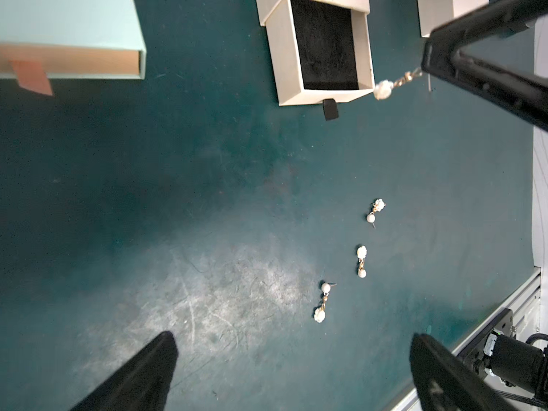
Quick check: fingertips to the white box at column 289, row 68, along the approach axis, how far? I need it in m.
approximately 0.127 m
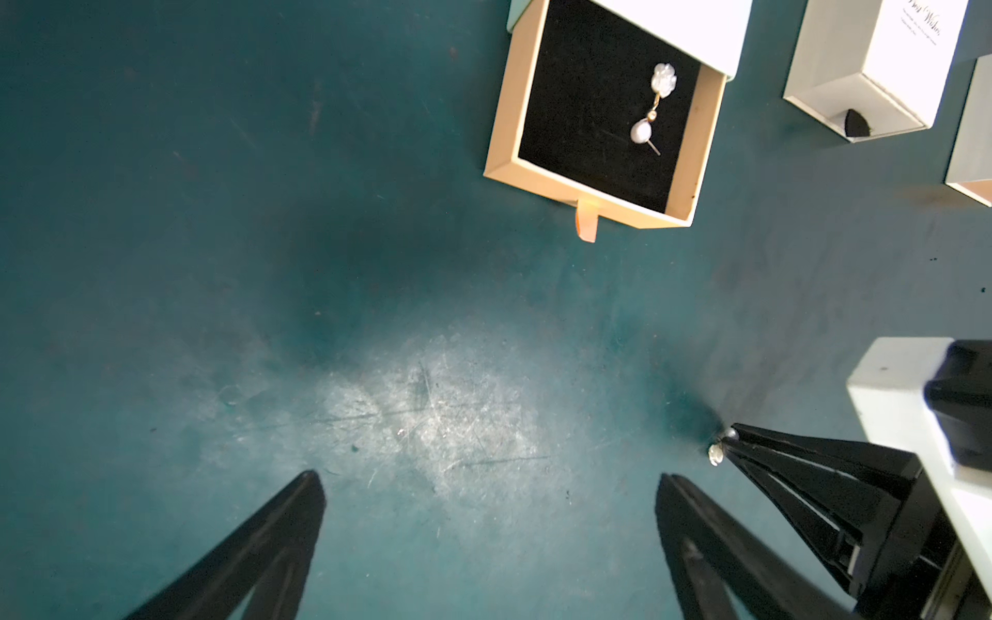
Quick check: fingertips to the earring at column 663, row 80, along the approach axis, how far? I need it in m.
approximately 0.107 m
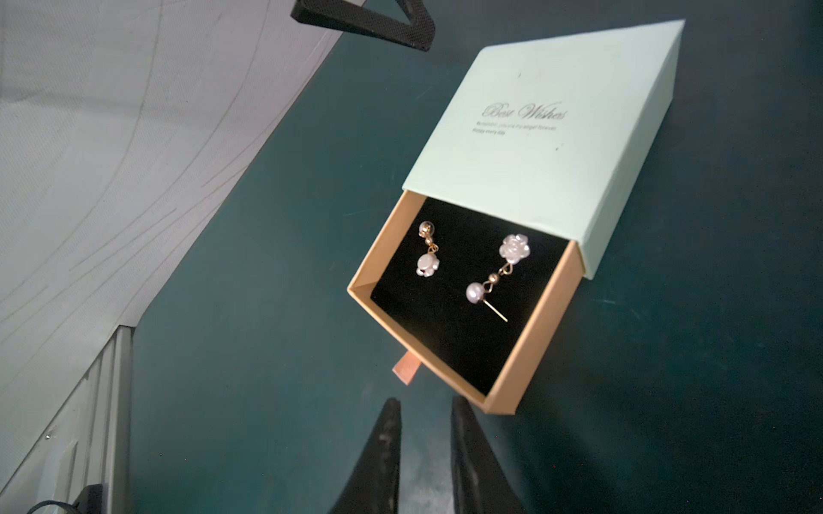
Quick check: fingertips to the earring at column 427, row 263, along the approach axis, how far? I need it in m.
approximately 0.065 m
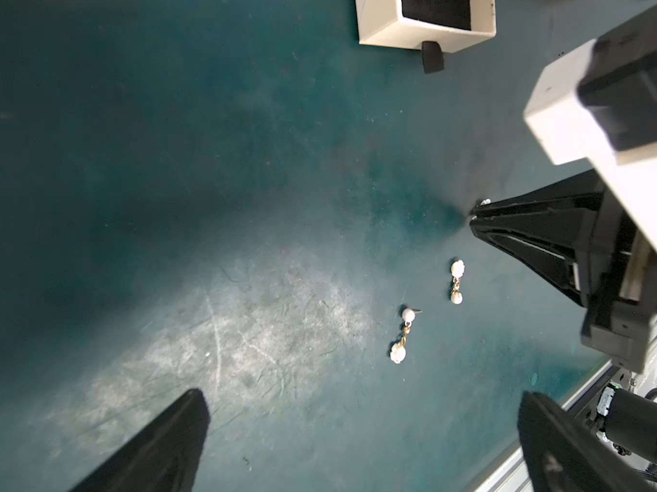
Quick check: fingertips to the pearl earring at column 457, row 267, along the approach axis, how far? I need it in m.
approximately 0.132 m
